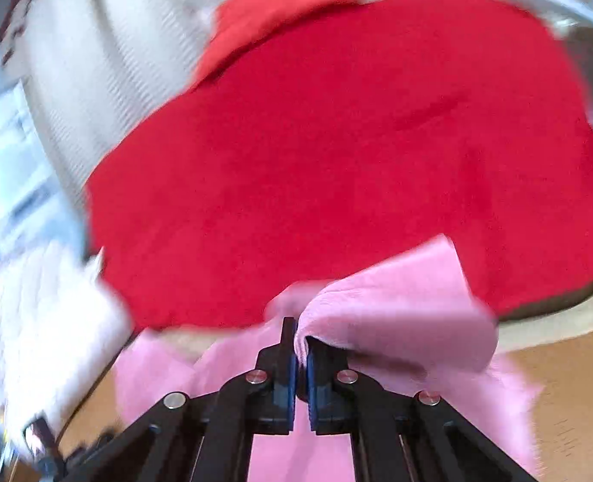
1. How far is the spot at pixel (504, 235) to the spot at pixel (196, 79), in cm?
About 62.8 centimeters
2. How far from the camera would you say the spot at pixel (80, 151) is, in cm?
About 69.1 centimeters
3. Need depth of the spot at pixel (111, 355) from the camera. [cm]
About 47.8 centimeters
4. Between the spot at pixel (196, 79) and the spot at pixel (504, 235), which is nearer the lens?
The spot at pixel (504, 235)
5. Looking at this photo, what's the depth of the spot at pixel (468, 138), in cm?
About 26.3 centimeters
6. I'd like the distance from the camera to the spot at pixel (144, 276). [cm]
About 56.1 centimeters
